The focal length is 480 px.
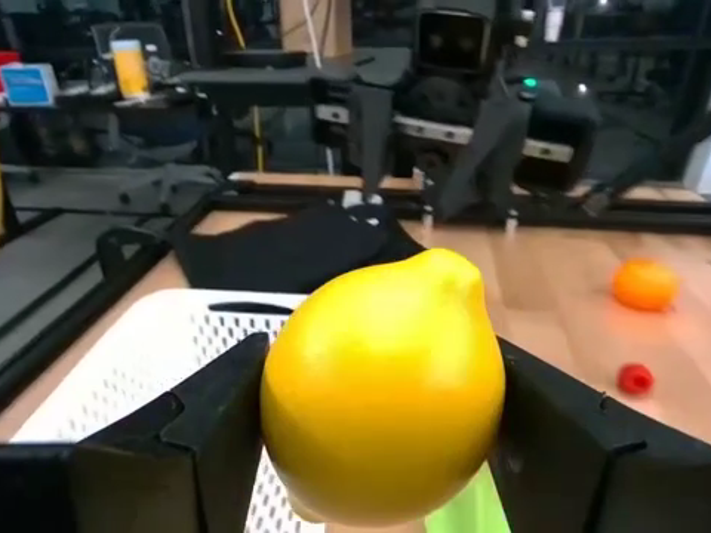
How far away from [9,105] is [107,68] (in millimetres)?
430

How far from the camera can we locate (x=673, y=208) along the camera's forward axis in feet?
2.16

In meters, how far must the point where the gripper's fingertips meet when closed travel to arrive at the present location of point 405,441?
0.04

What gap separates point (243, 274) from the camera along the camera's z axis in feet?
1.61

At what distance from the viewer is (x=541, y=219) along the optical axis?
25.14 inches

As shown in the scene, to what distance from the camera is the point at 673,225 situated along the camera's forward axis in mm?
626

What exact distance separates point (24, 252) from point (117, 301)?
8.041 ft

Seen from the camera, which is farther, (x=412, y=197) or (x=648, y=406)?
(x=412, y=197)

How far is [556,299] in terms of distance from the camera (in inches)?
19.15

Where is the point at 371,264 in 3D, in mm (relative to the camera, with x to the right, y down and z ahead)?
(15, -2, 500)

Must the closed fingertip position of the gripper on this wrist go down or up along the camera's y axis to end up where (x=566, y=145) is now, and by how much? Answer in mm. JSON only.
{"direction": "up", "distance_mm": 95}

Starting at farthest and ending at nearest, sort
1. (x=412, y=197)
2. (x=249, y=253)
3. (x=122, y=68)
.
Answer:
(x=122, y=68), (x=412, y=197), (x=249, y=253)

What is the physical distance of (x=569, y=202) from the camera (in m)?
0.66

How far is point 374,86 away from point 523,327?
0.26 meters

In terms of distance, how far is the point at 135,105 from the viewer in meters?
1.81

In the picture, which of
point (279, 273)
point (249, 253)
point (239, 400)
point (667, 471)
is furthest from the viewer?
point (249, 253)

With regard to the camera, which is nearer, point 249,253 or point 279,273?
point 279,273

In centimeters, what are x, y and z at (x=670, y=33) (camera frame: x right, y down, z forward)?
(212.6, -158.2, 336.0)

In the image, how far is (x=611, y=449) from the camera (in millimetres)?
61

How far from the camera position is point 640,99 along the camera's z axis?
3582 millimetres

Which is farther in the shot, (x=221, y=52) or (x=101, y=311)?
(x=221, y=52)

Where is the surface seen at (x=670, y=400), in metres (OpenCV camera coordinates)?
(0.232, 0.099, 0.364)

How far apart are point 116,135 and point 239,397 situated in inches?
131.92

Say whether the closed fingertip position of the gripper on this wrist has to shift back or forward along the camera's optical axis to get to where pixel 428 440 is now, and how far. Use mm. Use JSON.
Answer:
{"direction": "back", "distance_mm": 35}

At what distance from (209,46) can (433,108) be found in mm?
855

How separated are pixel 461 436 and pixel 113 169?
12.566 feet

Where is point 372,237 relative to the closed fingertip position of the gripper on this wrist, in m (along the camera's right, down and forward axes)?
(0.014, -0.052, 0.427)
